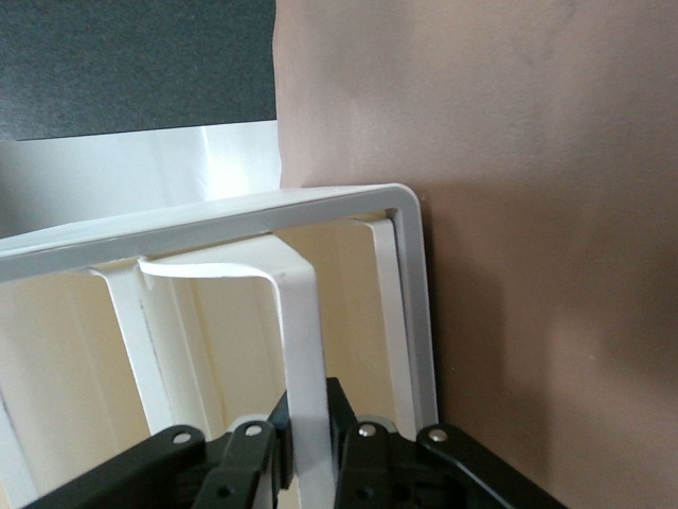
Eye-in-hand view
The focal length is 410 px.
Are the camera and the spot at (x=536, y=395) separated by more than 26 cm?
1: No 2: Yes
1
depth check: the spot at (x=558, y=349) beyond the spot at (x=641, y=279)?
1: Yes 2: No
1
How far does the camera sit from the spot at (x=453, y=451)?
1: 5.4 cm 2: 10.8 cm
2
how far the spot at (x=558, y=349) from the spot at (x=452, y=278)
1: 7.3 cm 2: 4.3 cm
1
What is the true 3D distance from the spot at (x=627, y=204) to the spot at (x=641, y=279)?
1: 3.3 cm 2: 2.2 cm 3: 7.5 cm 4: 5.0 cm
2
Find the depth of the spot at (x=332, y=255).
1: 48.6 cm 2: 99.7 cm 3: 23.7 cm
3
How far back is the spot at (x=452, y=278) relative to the spot at (x=627, y=204), as seen by the camera?
1: 21.8 cm 2: 10.0 cm 3: 4.6 cm
2
